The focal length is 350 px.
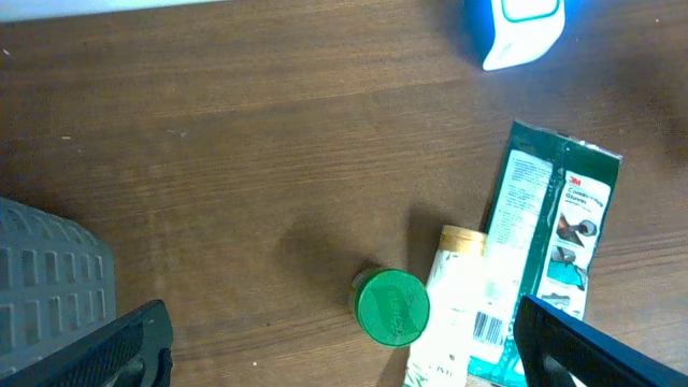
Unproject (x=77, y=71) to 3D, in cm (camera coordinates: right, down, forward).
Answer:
(-31.2, -14.4, 40.3)

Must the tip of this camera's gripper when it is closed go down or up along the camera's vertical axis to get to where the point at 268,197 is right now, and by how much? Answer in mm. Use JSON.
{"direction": "up", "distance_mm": 31}

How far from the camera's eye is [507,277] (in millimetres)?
392

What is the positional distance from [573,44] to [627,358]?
537mm

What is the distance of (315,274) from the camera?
0.39 m

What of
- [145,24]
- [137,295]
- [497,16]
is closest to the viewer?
[137,295]

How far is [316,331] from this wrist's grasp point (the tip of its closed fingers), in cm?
30.5

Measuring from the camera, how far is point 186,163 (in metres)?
0.40

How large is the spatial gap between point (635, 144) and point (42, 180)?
2.356 feet

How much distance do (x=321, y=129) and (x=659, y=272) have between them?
449mm

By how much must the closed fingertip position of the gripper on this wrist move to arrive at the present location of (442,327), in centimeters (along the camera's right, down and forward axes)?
(10.2, 10.4, 26.6)

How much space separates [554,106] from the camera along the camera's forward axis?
451 millimetres

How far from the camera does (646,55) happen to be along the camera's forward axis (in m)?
0.48

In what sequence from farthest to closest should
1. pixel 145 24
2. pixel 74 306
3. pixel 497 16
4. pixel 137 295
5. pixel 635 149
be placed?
1. pixel 635 149
2. pixel 145 24
3. pixel 497 16
4. pixel 137 295
5. pixel 74 306

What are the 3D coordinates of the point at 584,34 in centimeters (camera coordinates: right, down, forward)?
(33.0, -22.0, 47.6)

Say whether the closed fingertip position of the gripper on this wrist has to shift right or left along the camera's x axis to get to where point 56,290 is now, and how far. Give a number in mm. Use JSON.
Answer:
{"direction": "left", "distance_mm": 211}

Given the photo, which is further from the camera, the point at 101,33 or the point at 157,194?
the point at 101,33

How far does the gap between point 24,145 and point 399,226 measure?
42.9cm

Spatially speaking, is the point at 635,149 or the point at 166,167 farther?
the point at 635,149

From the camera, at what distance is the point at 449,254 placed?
0.37 metres

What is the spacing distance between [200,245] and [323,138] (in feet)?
0.60

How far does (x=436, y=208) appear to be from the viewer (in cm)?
41.4

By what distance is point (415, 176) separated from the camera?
41.8 centimetres

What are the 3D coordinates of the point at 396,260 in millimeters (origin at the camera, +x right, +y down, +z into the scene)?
(59, 75, 398)

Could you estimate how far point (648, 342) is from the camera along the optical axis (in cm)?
40.7

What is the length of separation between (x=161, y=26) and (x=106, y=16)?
0.215ft
